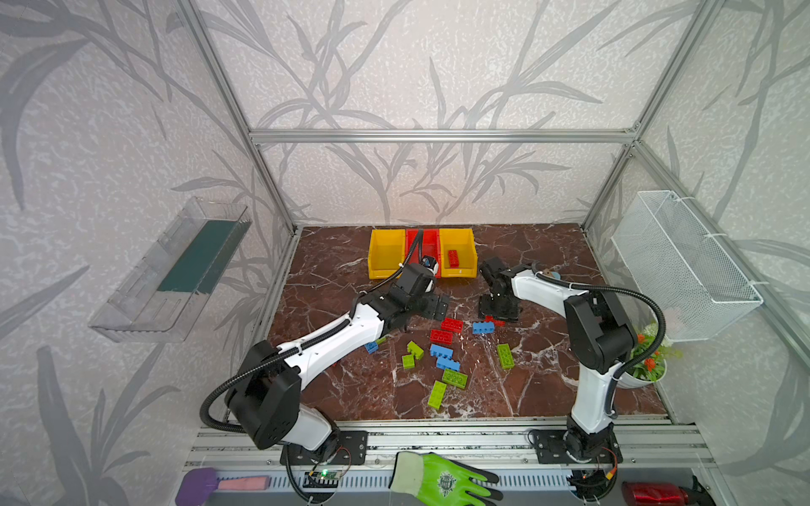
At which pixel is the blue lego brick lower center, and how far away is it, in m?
(446, 362), 0.863 m
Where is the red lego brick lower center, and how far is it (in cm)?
(444, 337), 91.8 cm
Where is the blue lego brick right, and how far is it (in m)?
(484, 327), 0.935 m
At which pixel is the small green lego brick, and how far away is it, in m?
(408, 362), 0.874 m
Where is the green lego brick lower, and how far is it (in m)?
(457, 380), 0.836 m
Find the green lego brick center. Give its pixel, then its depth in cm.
(412, 348), 88.9 cm
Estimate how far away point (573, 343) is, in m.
0.56
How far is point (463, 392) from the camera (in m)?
0.83
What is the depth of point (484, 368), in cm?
88.0
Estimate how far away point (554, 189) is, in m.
1.15
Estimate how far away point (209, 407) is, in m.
0.41
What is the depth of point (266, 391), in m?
0.46
